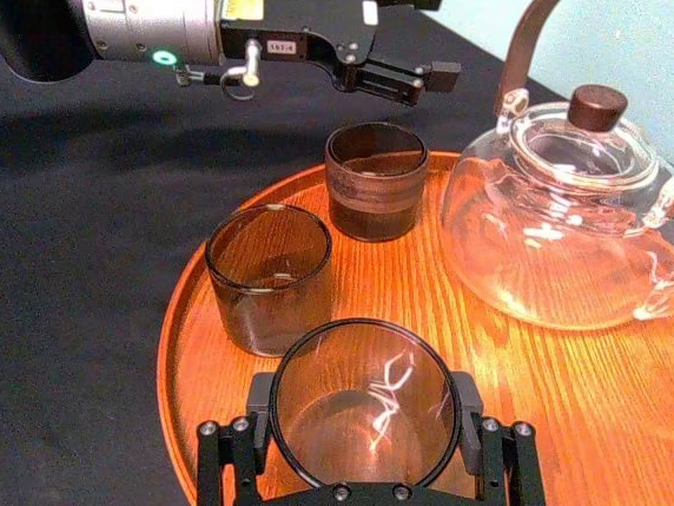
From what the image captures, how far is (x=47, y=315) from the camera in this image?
0.953 feet

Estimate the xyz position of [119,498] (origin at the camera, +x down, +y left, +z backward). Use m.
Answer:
(0.112, 0.099, -0.213)

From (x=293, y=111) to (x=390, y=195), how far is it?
22.4 cm

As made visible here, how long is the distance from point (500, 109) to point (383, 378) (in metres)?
0.188

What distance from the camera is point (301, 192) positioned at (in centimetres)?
37.3

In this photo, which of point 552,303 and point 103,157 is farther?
point 103,157

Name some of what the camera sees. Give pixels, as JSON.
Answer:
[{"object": "small dark smoky-brown glass tumbler", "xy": [364, 391]}]

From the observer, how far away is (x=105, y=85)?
52.9cm

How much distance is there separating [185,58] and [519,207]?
0.742 ft

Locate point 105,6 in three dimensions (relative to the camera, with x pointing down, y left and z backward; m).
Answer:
(-0.145, 0.136, -0.271)

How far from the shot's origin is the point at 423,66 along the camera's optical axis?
289 mm

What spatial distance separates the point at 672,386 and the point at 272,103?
422 millimetres

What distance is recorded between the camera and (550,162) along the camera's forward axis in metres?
0.250

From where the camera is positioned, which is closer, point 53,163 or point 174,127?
point 53,163

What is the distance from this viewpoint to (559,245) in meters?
0.243

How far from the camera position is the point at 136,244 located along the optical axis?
336 mm

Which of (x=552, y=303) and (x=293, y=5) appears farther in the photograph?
(x=293, y=5)

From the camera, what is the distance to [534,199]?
0.813 ft
